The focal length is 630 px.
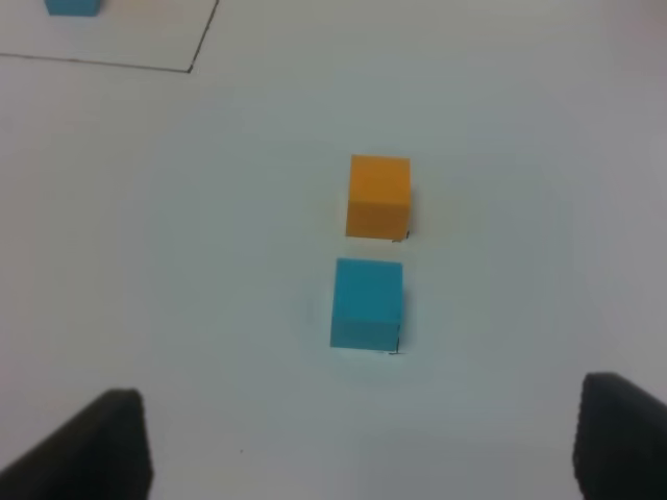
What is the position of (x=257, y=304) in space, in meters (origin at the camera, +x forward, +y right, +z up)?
(0.409, -0.050, -0.035)

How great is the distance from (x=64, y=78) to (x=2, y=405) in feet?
0.905

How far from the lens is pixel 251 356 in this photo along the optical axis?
0.389 metres

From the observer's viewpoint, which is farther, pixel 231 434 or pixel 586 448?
pixel 231 434

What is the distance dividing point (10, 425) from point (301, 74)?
33.7 cm

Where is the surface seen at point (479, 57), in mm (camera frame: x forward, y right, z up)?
(551, 124, 167)

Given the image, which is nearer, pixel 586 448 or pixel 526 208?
pixel 586 448

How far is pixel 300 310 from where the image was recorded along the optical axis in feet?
1.339

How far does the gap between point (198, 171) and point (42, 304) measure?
5.56 inches

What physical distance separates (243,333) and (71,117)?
0.770ft

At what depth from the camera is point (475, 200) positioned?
1.524 feet

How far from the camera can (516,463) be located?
1.186 feet

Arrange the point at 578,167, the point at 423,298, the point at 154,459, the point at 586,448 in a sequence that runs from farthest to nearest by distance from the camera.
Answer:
the point at 578,167
the point at 423,298
the point at 154,459
the point at 586,448

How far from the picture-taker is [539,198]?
468 millimetres

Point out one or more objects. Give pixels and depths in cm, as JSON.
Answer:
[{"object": "orange cube", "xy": [377, 195], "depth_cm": 41.1}]

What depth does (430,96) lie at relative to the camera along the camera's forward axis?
523mm

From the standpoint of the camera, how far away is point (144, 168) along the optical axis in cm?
46.9

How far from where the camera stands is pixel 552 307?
41.8cm
